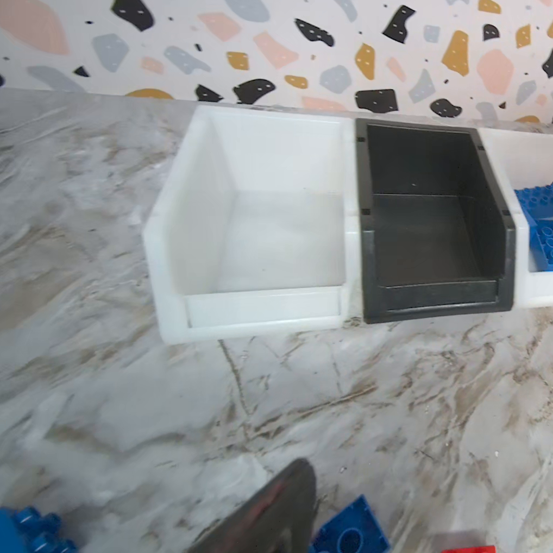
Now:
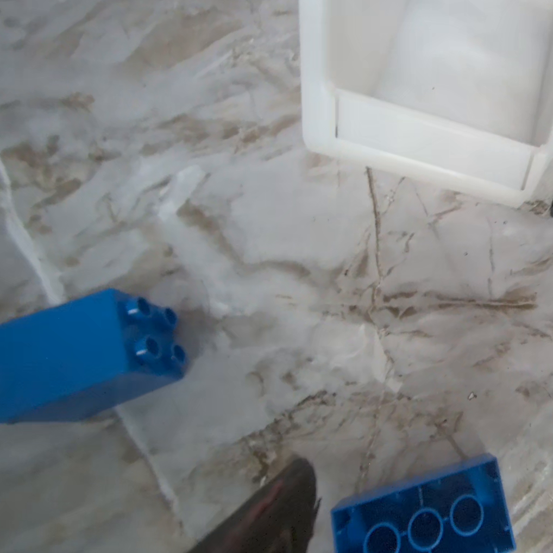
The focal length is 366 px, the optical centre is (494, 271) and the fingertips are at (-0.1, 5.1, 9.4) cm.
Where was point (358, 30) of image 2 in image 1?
[194, 253]
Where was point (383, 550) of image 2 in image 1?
out of view
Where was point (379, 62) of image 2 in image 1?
[215, 266]
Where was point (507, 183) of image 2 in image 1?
[329, 314]
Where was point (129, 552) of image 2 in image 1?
out of view
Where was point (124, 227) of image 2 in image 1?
out of view
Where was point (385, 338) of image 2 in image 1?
[263, 458]
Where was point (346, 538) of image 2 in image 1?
out of view
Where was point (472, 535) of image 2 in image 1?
out of view
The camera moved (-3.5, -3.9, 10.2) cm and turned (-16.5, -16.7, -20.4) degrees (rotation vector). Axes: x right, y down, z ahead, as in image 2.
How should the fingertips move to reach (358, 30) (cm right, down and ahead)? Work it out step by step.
Same point in image 1: (194, 253)
Lens distortion: small, but non-square pixels can throw off triangulation
Depth ~ 17.9 cm
Right of the camera ~ -6.6 cm
Down from the camera ~ -11.0 cm
From the fingertips = (right, down, depth) - fingertips = (-6.6, -11.0, 17.9) - (-0.1, 5.1, 9.4) = (-6.5, -16.1, 8.5) cm
If I closed now, would that point be between the fingertips? no
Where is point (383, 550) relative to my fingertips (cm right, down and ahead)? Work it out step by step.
Same point in image 1: out of view, so can't triangulate
Depth ~ 13.9 cm
Right of the camera ~ -4.2 cm
Down from the camera ~ 9.9 cm
From the fingertips = (right, down, depth) - fingertips = (-4.2, 9.9, 13.9) - (-0.1, 5.1, 9.4) = (-4.1, 4.8, 4.5) cm
If I closed now, would that point be between the fingertips? no
